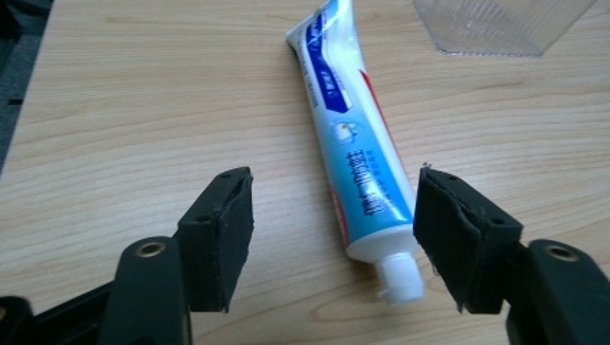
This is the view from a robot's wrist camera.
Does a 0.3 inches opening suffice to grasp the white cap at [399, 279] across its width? No
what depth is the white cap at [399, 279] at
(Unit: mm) 131 millimeters or so.
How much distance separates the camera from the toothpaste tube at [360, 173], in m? Roughly 0.140 meters from the viewpoint.
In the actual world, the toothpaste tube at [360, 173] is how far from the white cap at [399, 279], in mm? Straight line: 48 millimeters.
